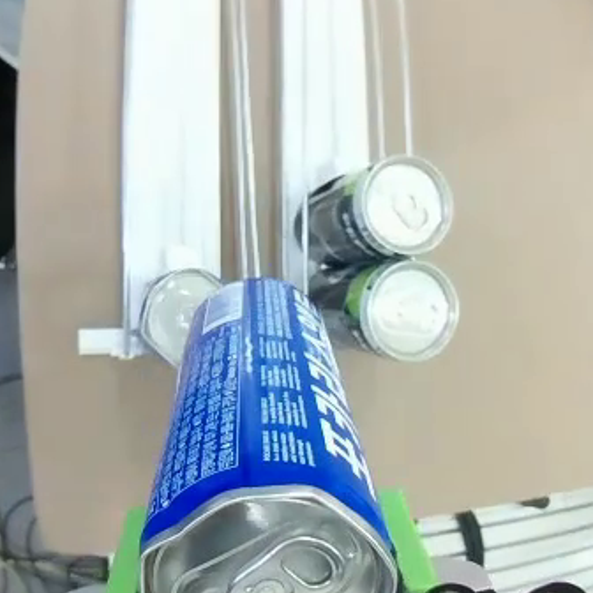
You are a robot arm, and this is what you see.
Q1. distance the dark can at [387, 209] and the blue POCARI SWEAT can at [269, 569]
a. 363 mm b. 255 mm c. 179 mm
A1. b. 255 mm

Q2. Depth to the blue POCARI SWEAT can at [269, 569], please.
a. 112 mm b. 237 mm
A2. a. 112 mm

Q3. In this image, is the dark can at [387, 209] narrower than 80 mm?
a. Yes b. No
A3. a. Yes

